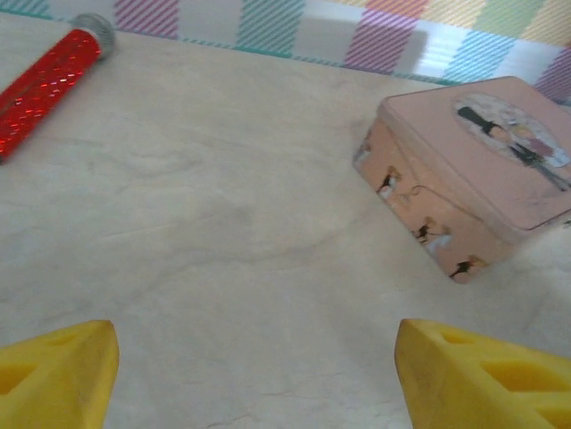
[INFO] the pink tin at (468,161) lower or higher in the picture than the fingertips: higher
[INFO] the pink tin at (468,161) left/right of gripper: right
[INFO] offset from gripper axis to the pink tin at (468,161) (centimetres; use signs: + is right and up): (18.9, -4.7)
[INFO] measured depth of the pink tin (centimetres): 33.6
